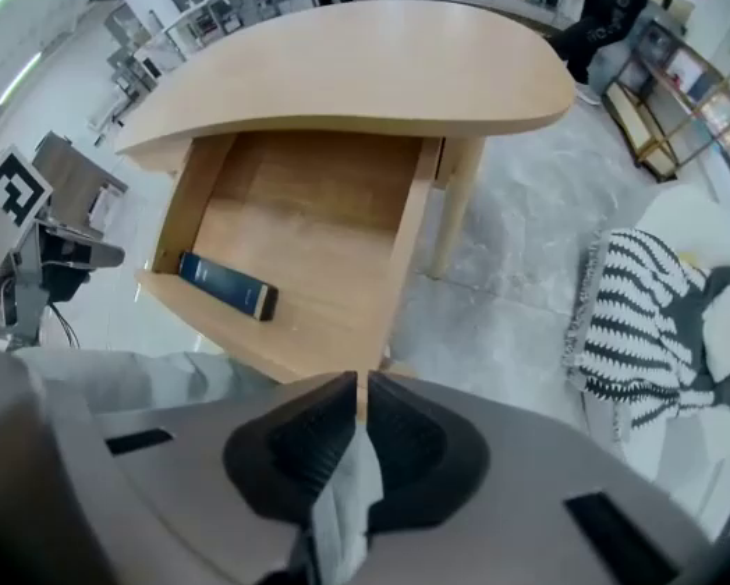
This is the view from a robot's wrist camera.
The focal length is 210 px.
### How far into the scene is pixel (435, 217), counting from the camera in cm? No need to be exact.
56 centimetres

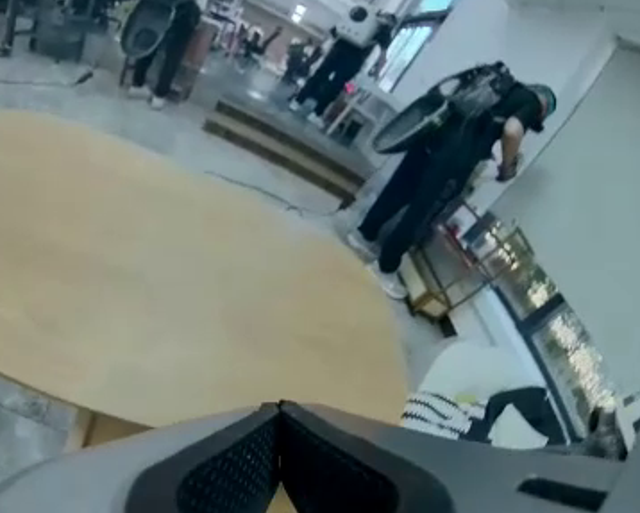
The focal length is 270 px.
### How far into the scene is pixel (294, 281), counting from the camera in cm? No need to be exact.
46 centimetres

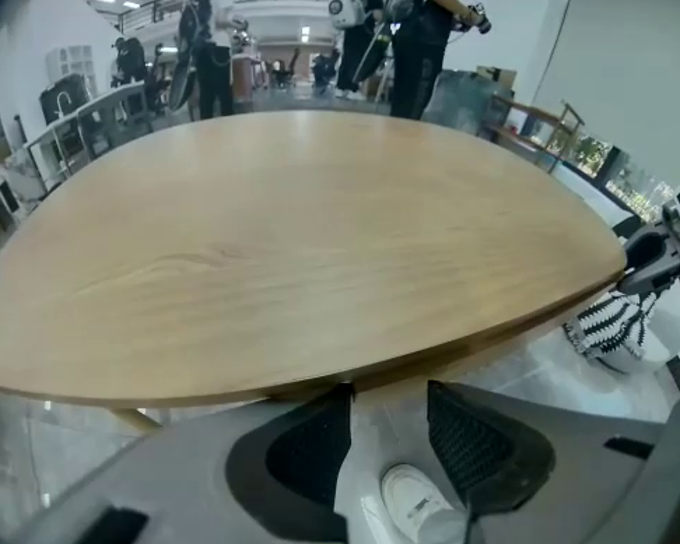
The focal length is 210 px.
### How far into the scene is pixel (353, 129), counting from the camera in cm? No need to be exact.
27 centimetres

